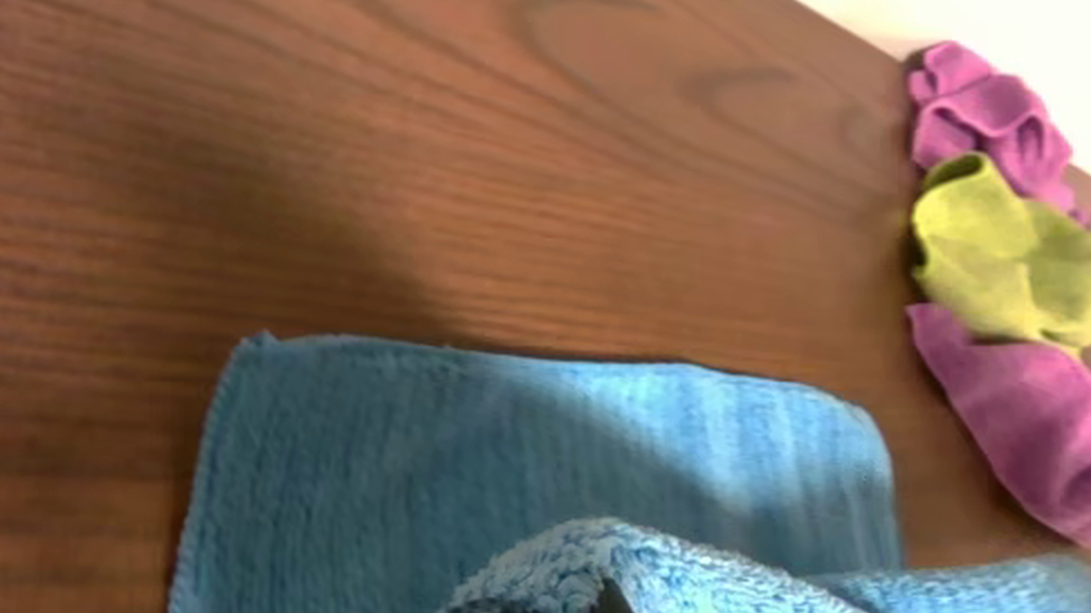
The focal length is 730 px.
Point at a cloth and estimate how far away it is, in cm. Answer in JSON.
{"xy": [1087, 468], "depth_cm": 42.5}
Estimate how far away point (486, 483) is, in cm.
21.9
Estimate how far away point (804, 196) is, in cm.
39.0
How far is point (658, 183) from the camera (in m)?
0.32
